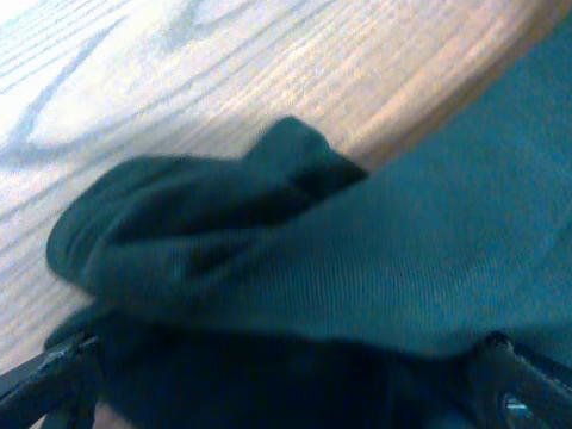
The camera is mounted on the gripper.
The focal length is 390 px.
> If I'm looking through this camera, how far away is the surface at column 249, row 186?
14.8 centimetres
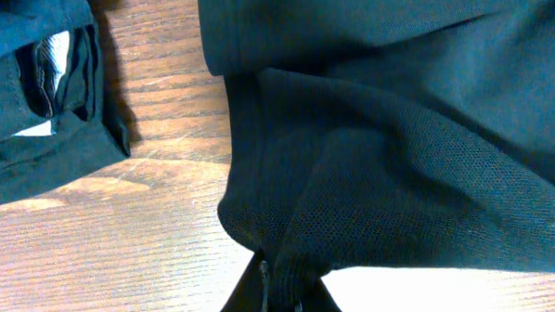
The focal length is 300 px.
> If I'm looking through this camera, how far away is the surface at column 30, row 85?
15.9 centimetres
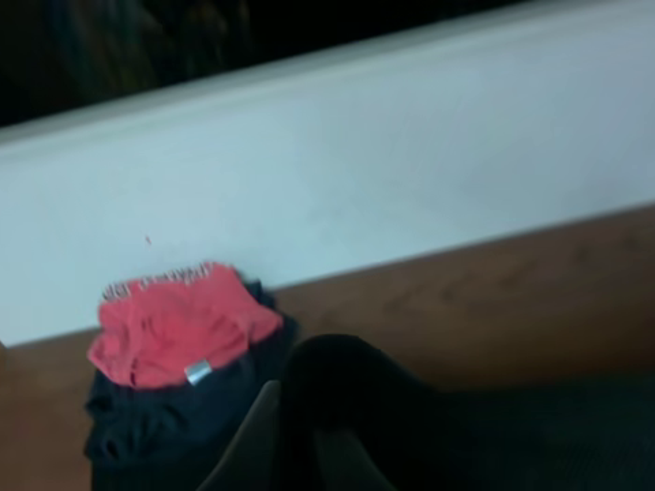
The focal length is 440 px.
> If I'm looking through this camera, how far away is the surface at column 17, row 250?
66.9 centimetres
